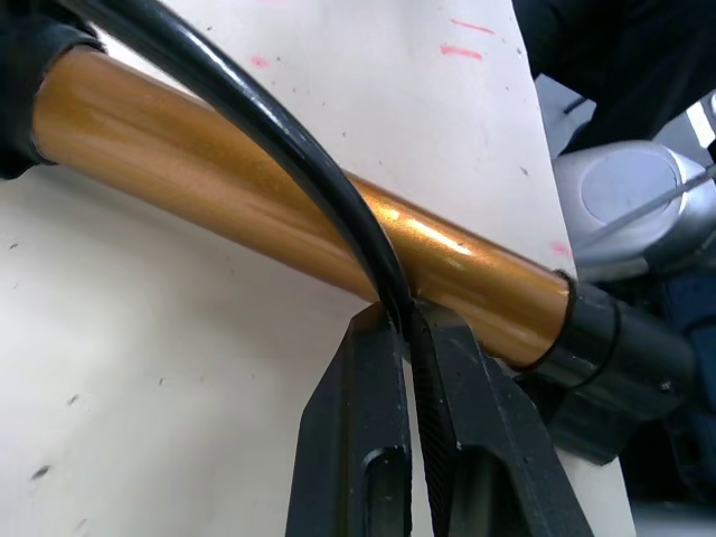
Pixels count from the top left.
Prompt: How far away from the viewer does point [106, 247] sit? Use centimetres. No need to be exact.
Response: About 11 centimetres from the camera.

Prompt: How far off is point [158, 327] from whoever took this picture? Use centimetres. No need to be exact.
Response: The camera is 11 centimetres from point [158, 327].

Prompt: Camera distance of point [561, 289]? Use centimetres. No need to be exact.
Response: Looks like 11 centimetres.

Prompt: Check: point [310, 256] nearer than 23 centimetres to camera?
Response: Yep

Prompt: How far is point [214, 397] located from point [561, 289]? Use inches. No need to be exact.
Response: Around 4 inches.

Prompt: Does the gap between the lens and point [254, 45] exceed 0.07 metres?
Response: Yep

